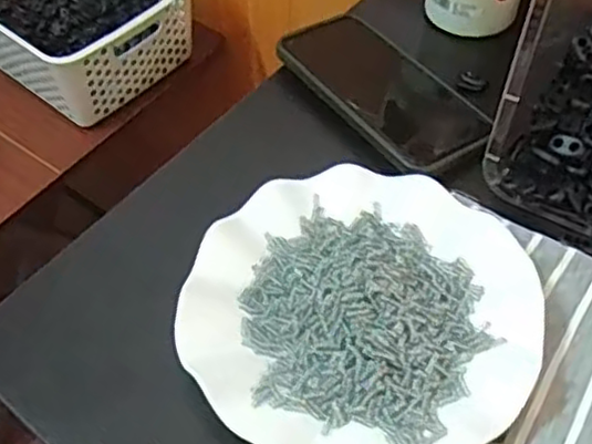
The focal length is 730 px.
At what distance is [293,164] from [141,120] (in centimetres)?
44.9

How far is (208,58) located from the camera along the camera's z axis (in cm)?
91.7

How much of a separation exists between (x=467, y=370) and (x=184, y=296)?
0.15 m

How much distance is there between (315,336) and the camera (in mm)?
392

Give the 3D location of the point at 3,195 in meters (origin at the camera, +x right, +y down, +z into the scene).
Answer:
(-0.312, -0.028, 0.757)

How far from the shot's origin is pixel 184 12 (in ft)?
2.67

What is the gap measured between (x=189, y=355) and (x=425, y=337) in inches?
4.78

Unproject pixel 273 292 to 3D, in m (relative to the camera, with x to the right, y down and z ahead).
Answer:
(-0.013, 0.039, 0.413)

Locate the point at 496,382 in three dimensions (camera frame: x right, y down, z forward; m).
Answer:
(0.097, 0.078, 0.370)

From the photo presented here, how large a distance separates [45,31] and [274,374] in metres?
0.60

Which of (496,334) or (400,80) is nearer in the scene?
(496,334)

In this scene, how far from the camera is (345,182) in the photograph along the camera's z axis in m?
0.45

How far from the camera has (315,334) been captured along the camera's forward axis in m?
0.39

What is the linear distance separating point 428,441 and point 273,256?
5.30 inches

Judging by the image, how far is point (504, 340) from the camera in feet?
1.27

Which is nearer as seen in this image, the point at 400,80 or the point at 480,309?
the point at 480,309

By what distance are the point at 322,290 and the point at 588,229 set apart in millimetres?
168

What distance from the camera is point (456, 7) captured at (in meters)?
0.55

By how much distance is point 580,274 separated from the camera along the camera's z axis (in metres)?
0.43

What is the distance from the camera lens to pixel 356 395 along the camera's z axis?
371mm
